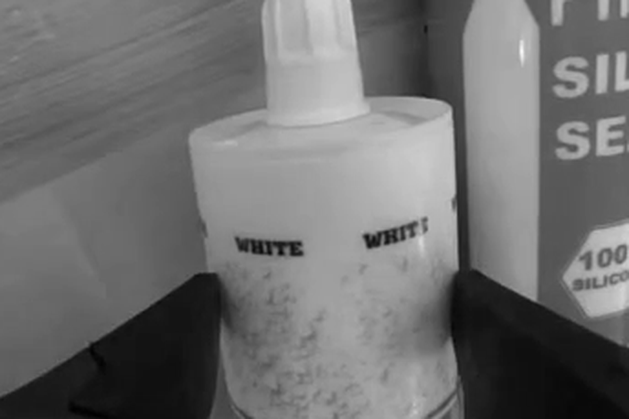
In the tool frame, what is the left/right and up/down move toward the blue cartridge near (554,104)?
42mm to the right and 34mm up.
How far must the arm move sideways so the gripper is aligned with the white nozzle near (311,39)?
6mm to the left.
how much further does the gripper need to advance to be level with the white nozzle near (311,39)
Approximately 5mm.
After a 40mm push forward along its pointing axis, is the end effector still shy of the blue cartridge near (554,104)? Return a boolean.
False
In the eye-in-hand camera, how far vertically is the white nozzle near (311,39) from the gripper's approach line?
47mm up.
